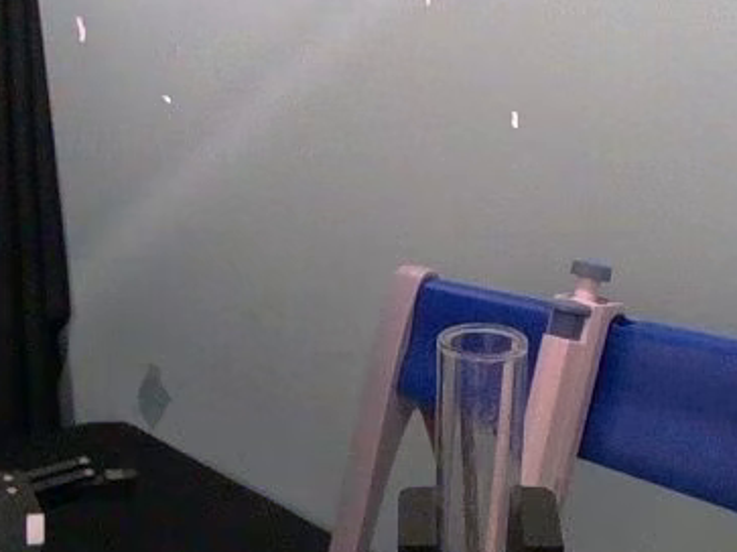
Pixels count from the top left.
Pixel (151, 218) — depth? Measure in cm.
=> 86.9 cm.
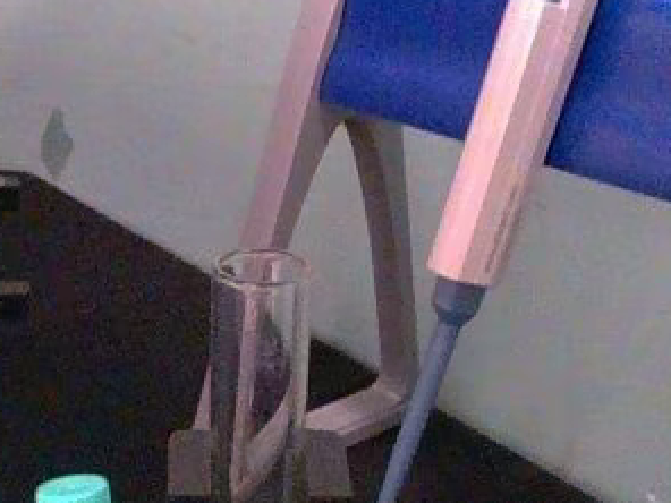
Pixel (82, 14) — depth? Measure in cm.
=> 77.9 cm.
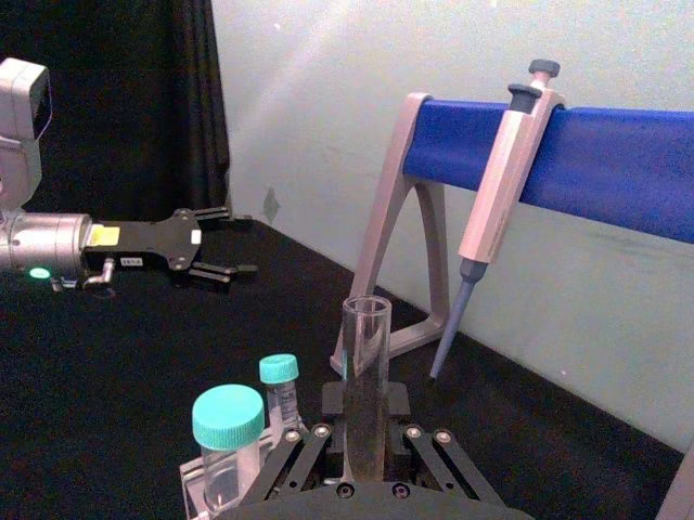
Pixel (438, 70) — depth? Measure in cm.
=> 48.1 cm.
